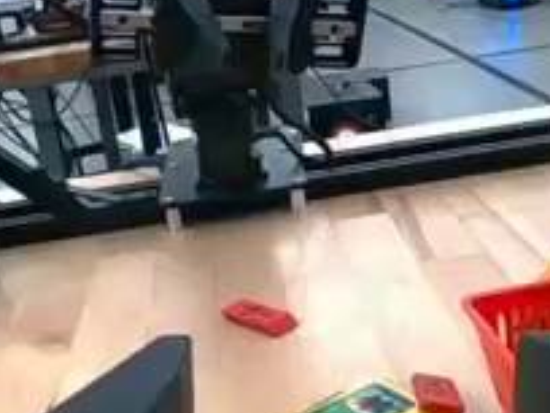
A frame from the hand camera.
Which is closer: the surface at x=246, y=282, the surface at x=510, y=122?
surface at x=246, y=282
depth check: the surface at x=149, y=214 vs the surface at x=22, y=98, which is farther
surface at x=22, y=98
The surface at x=327, y=333 is how far from the camera? [inches] Round it. Number only.
21
Need depth of the surface at x=31, y=349 from the camera. [inches] Round it. Number only.
22
How far is the surface at x=332, y=287 from where the picture was taken? [inches] Round it. Number only.
23
